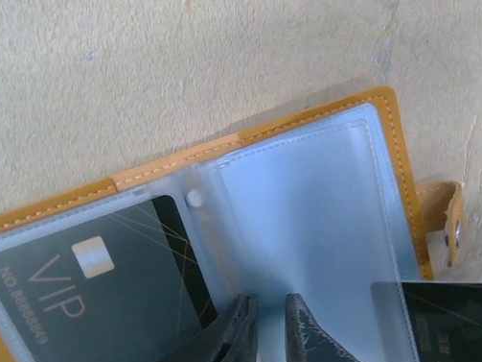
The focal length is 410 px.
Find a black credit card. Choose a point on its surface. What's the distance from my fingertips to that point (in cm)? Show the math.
Where the fingertips would meet: pixel (270, 304), depth: about 14.8 cm
Black credit card: pixel (101, 287), depth: about 13.2 cm
Forward = object depth - fingertip depth = 13.2 - 14.8 = -1.6 cm
Right of the fingertips: about -5.4 cm
Down from the fingertips: about -0.8 cm
Total distance = sqrt(forward^2 + right^2 + down^2) = sqrt((-1.6)^2 + (-5.4)^2 + (-0.8)^2) = 5.7 cm
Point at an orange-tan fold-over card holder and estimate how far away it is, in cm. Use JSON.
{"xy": [284, 208], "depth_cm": 14.3}
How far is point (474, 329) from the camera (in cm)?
12.4
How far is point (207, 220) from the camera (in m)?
0.139
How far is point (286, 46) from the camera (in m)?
0.141
